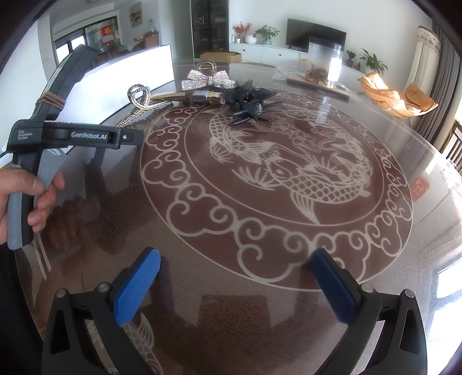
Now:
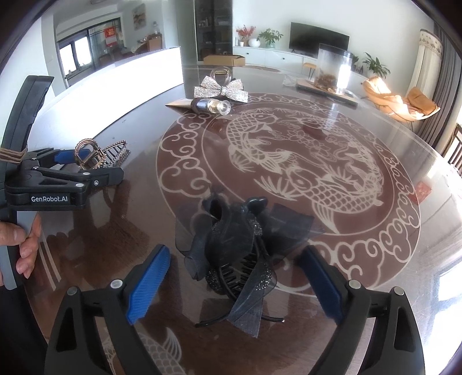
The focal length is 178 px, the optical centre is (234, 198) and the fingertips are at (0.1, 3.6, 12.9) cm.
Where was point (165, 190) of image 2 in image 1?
[146, 182]
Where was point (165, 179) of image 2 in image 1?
[147, 171]
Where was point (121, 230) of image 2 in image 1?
[105, 220]
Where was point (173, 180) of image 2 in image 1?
[154, 172]
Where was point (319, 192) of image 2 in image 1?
[300, 182]
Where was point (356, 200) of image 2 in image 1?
[340, 190]
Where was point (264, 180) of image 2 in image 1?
[242, 170]
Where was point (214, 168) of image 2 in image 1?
[194, 160]
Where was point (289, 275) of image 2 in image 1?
[264, 266]
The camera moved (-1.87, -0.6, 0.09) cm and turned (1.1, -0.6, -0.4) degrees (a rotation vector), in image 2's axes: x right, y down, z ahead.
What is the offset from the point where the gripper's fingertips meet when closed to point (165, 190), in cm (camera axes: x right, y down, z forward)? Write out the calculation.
Match in image 1: (146, 182)
Lens distortion: too large to triangulate
Depth by eye ≈ 15.7 cm
Right of the camera ≈ -6.4 cm
Down from the camera ≈ -0.7 cm
Offset = (right, down, depth) − fingertips = (-6.4, -0.7, 15.7) − (0.1, 3.6, 12.9) = (-6.5, -4.3, 2.8) cm
Between the fingers? no
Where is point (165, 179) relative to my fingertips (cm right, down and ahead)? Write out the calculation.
Match in image 1: (147, 171)
Lens distortion: too large to triangulate
Depth by eye ≈ 16.6 cm
Right of the camera ≈ -6.8 cm
Down from the camera ≈ -1.9 cm
Offset = (right, down, depth) − fingertips = (-6.8, -1.9, 16.6) − (0.1, 3.6, 12.9) = (-6.9, -5.5, 3.7) cm
Between the fingers? no
